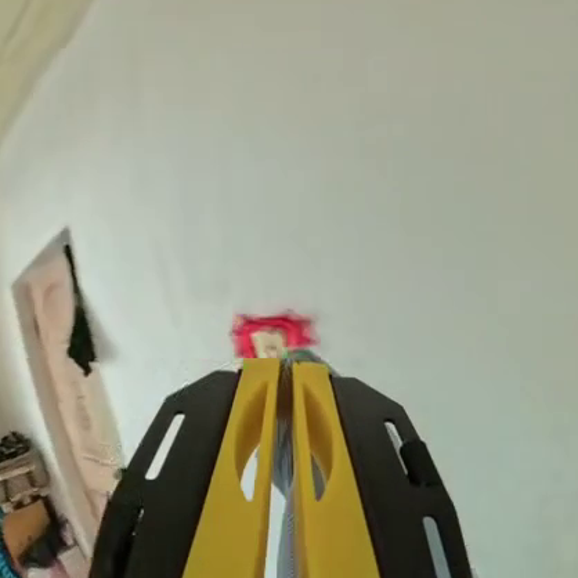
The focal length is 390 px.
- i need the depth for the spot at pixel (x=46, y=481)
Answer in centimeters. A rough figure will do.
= 273
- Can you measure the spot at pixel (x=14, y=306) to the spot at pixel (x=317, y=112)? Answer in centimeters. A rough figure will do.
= 272
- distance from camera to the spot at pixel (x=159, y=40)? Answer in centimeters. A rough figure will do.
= 140
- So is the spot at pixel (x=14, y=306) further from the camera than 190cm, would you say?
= yes
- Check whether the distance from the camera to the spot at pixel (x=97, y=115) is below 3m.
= yes
